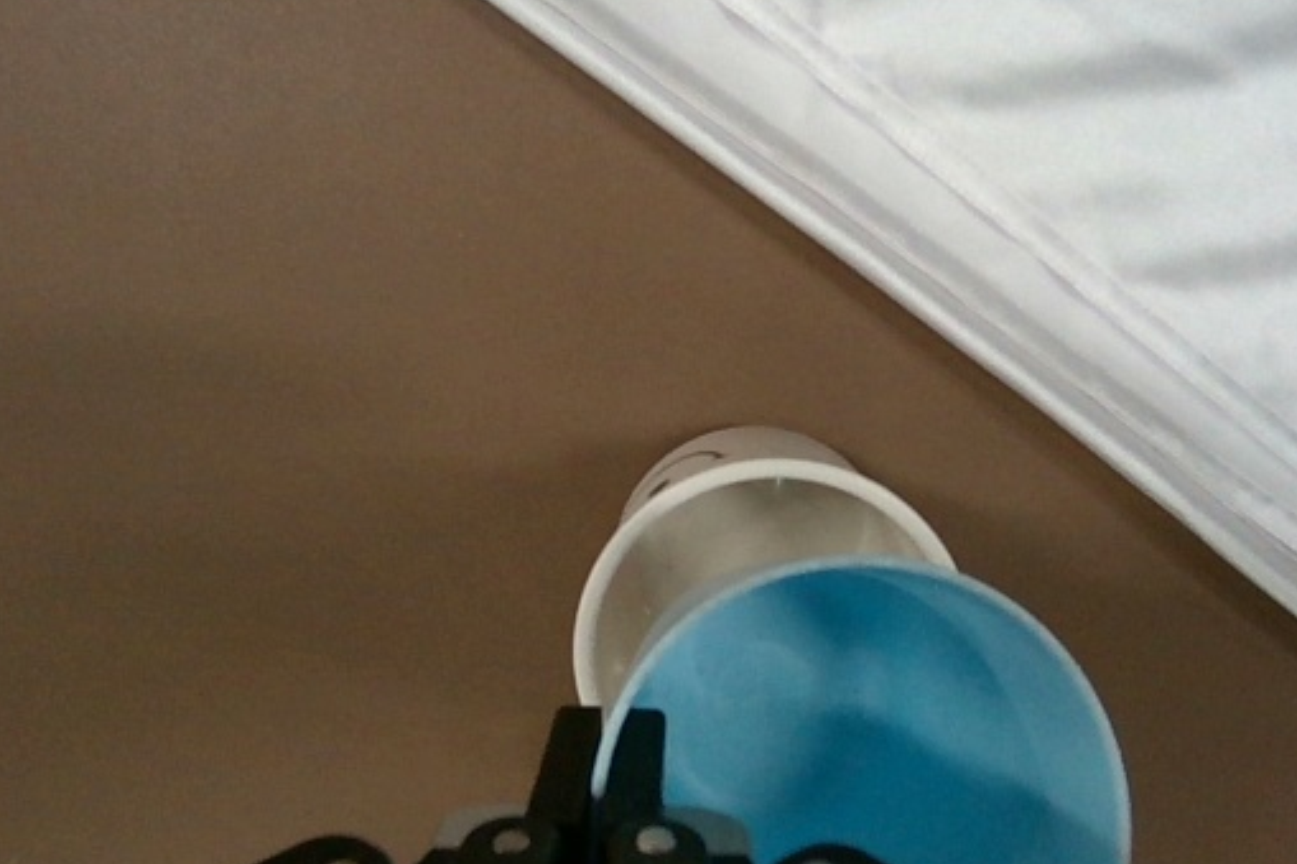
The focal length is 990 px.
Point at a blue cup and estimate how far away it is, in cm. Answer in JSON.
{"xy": [875, 704], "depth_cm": 19.3}
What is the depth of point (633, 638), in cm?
21.8
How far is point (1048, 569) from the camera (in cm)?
31.4
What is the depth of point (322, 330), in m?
0.308
